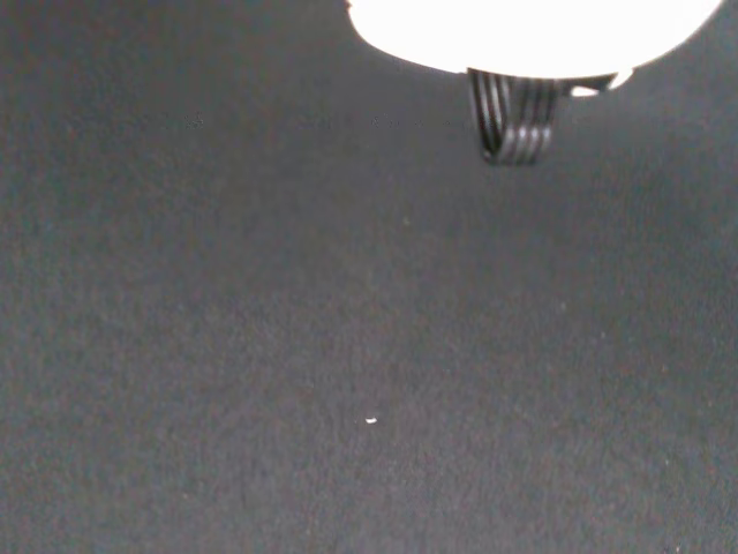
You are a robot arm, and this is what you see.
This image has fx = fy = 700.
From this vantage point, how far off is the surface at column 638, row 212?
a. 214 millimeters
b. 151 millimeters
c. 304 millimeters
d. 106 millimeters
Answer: a. 214 millimeters
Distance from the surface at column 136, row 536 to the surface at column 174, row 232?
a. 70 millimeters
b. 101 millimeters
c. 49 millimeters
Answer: b. 101 millimeters
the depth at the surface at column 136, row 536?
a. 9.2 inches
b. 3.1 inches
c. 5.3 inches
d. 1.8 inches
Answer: a. 9.2 inches
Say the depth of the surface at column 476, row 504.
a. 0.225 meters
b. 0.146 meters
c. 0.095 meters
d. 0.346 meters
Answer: a. 0.225 meters
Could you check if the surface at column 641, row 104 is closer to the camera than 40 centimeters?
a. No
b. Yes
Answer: b. Yes
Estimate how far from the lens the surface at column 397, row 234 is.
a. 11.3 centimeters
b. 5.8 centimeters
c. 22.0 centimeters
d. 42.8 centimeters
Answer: c. 22.0 centimeters
